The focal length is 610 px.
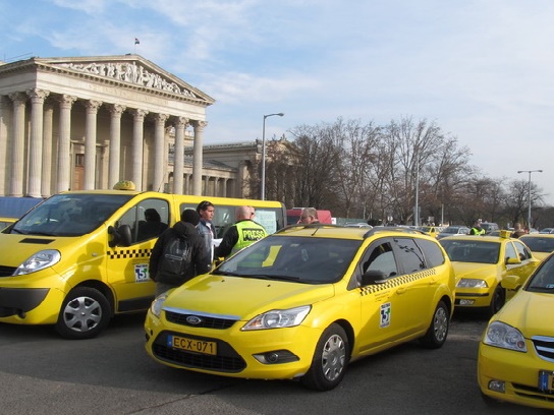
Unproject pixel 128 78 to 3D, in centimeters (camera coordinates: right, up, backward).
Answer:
(-1460, 1270, -6026)

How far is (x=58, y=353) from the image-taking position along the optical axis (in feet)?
23.0

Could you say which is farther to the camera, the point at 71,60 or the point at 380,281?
the point at 71,60

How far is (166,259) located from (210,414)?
296 cm

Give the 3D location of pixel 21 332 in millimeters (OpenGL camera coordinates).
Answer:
(-3387, -1658, -8157)

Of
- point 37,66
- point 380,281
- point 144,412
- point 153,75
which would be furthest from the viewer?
point 153,75

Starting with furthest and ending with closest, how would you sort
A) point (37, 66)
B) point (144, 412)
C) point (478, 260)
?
point (37, 66), point (478, 260), point (144, 412)

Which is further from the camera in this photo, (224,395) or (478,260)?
(478,260)

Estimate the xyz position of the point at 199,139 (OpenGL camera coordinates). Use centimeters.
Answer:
(-848, 739, -6644)

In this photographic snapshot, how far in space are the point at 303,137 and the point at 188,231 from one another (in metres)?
58.3

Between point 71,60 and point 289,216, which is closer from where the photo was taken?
point 289,216

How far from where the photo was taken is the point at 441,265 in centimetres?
820

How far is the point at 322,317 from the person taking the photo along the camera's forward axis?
554 centimetres

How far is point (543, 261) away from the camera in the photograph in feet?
20.9

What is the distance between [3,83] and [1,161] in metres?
6.79

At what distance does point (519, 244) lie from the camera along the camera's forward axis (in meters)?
12.7

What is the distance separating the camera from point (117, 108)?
58.9m

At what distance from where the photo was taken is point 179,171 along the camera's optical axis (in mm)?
65117

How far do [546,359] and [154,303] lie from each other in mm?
3722

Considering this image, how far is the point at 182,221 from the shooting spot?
25.5 ft

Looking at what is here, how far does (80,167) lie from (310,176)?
81.7 feet

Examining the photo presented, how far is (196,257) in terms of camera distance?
7.80m

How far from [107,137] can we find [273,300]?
63.5 metres
